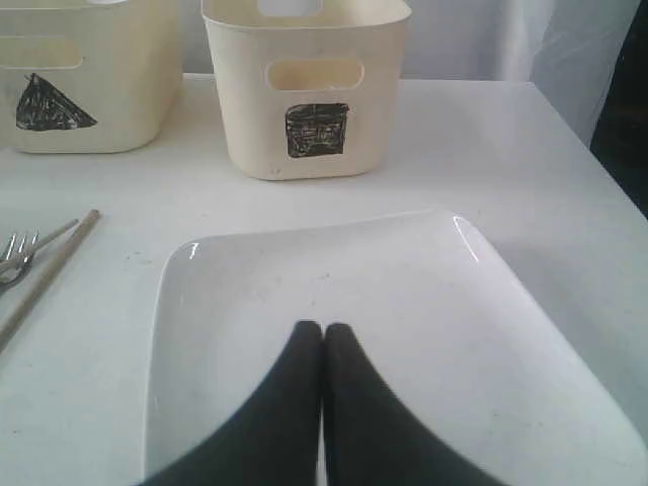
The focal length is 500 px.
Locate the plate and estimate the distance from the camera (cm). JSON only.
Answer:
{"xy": [303, 294], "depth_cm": 36.6}

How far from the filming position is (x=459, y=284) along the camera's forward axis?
0.374 metres

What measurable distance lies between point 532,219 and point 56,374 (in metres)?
0.387

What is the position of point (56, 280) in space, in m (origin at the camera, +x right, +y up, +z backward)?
(-0.202, -0.045, -0.382)

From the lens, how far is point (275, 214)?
454mm

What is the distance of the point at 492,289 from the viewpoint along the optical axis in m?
0.367

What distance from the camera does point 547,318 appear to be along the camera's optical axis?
0.329m

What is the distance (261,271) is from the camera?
38.3cm

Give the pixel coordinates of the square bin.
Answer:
(307, 86)

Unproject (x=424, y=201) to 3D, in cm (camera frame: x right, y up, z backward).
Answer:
(9.6, 1.8, -46.9)

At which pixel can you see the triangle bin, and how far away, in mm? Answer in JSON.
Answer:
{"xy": [86, 76], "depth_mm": 471}

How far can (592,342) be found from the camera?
332 mm

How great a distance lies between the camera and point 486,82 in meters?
0.719

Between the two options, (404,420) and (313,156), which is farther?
(313,156)

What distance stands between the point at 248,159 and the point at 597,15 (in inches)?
20.47

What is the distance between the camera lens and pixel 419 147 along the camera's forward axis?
559mm

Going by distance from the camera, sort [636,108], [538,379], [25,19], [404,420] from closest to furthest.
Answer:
[404,420] → [538,379] → [25,19] → [636,108]

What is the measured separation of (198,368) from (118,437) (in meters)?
0.058

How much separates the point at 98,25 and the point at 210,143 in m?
0.168

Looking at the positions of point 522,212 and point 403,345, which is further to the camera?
point 522,212
